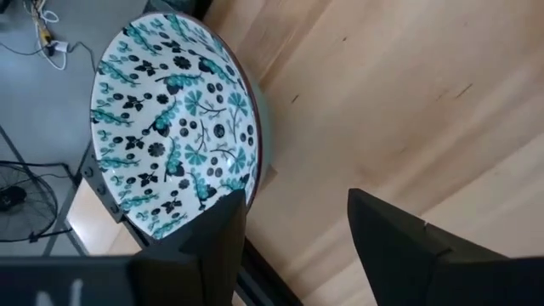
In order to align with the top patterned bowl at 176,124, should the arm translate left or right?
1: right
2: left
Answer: 2
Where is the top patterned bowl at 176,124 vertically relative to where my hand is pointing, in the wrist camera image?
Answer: 1.2cm up
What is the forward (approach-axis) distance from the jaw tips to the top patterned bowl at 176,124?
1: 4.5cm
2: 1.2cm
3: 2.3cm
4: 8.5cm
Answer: 4
